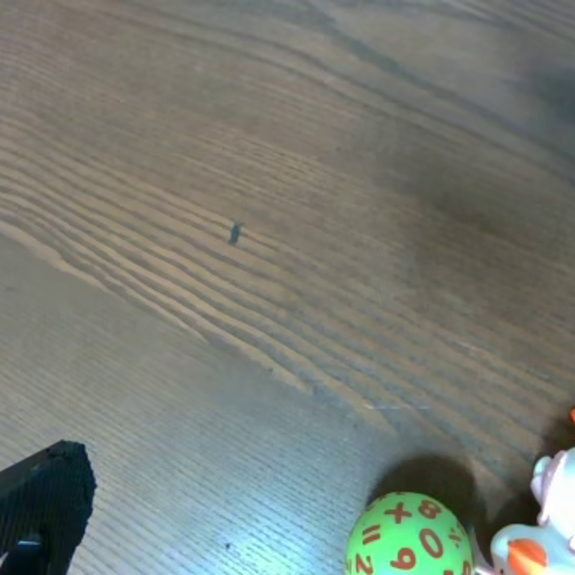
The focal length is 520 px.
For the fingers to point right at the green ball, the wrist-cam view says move down.
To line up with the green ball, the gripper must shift right.
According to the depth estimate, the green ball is 25.2 cm from the camera.
